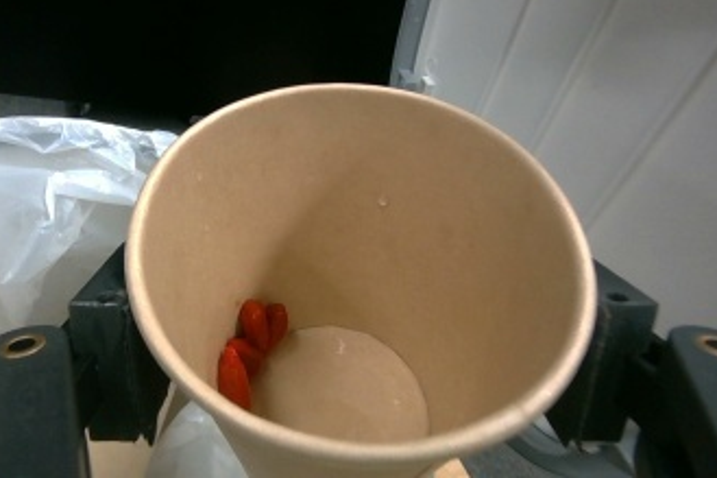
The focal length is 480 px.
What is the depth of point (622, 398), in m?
0.07
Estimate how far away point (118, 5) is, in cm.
60.8
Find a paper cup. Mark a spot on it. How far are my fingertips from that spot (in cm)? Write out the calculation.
Where the fingertips would meet: at (335, 243), depth ≈ 11.2 cm
Paper cup: at (360, 282), depth ≈ 14.6 cm
Forward = object depth − fingertip depth = 14.6 − 11.2 = 3.4 cm
Right of the fingertips ≈ 1.1 cm
Down from the fingertips ≈ 1.4 cm
Straight-line distance = √(forward² + right² + down²) = √(3.4² + 1.1² + 1.4²) = 3.8 cm
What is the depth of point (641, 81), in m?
0.12
